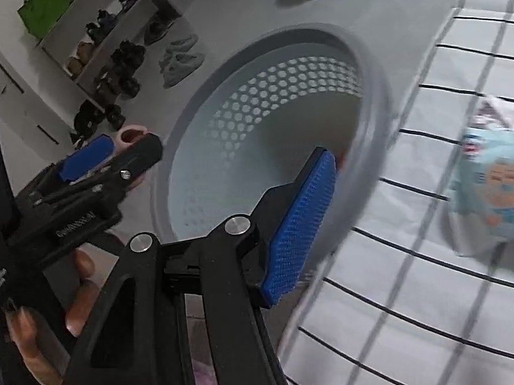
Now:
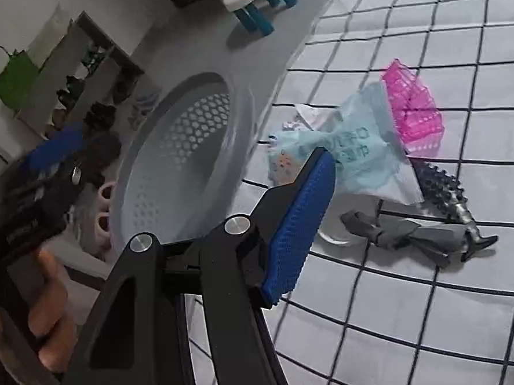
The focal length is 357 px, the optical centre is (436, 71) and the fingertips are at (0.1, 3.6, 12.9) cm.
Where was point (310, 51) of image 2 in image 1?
[464, 27]
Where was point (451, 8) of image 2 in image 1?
out of view
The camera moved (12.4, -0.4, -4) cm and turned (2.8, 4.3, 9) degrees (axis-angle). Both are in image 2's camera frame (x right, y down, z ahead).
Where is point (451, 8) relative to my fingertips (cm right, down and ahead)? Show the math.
Match in image 1: out of view, so can't triangulate
Depth ≈ 31.8 cm
Right of the camera = (x - centre x) · depth / focal length = (451 - 436) · 31.8 / 357 = 1.3 cm
Down from the camera = (y - centre y) · depth / focal length = (8 - 71) · 31.8 / 357 = -5.6 cm
Offset = (right, down, depth) - fingertips = (1.3, -5.6, 31.8) - (0.1, 3.6, 12.9) = (1.2, -9.2, 18.9) cm
If I closed now, would that point be between the fingertips? no
